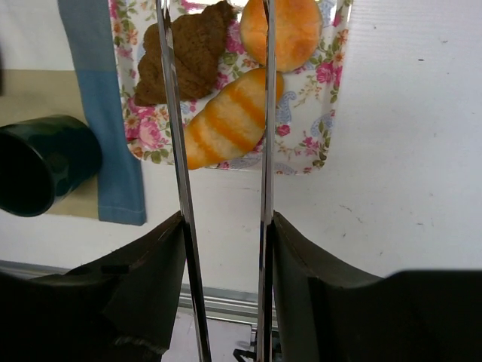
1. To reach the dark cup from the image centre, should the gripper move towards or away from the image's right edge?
Away from.
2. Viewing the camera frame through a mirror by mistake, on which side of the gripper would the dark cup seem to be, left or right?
Right.
